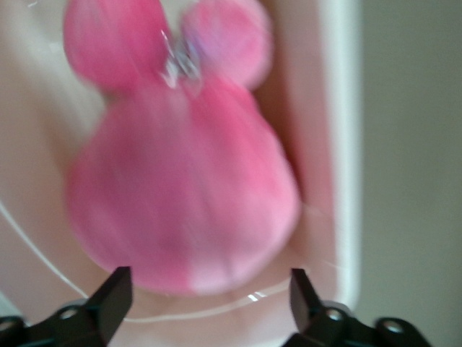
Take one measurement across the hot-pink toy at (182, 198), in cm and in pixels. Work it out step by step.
Physical size ≈ 20.4 cm
Edges: (180, 38), (184, 294)
Size in the image = √((184 − 180)² + (294 − 38)²) = 256 px
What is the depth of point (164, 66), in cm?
21.2
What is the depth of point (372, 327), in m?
0.104
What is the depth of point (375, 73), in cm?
28.6
